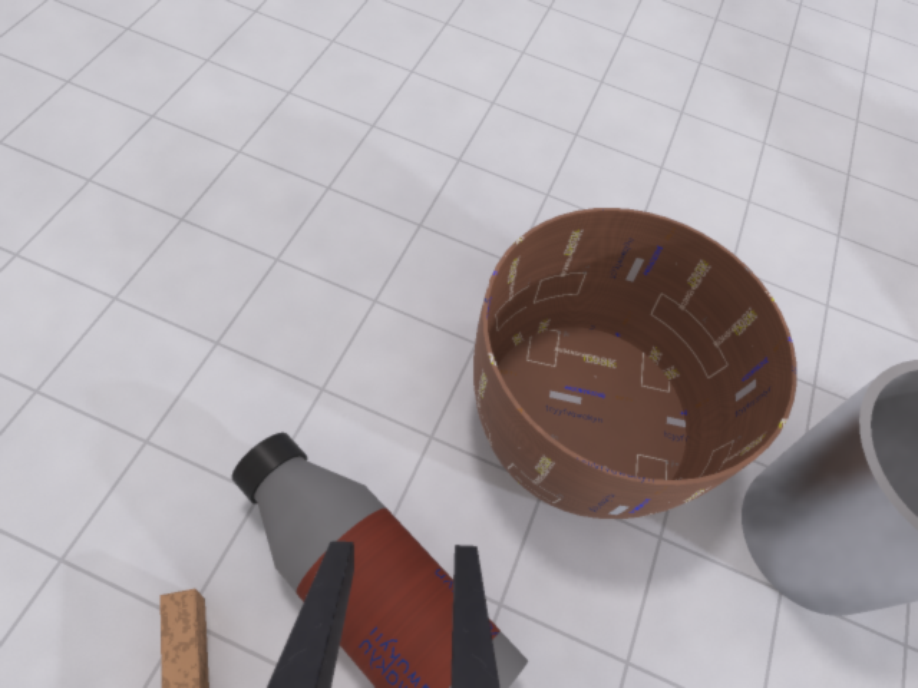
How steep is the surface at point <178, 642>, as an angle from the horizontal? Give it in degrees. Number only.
0
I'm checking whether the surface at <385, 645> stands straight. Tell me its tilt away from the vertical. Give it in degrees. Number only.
54
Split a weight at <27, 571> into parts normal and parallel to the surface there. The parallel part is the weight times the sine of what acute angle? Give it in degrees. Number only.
0
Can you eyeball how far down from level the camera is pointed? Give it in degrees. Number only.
59
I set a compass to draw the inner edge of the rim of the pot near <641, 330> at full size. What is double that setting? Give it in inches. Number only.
5.0
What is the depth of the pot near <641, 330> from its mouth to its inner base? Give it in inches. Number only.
3.2
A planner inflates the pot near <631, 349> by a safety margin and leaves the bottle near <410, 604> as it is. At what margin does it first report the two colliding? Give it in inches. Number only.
2.0
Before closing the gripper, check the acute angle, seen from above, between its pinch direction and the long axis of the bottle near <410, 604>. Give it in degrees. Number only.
44
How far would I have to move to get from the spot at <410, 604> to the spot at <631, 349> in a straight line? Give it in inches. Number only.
7.5
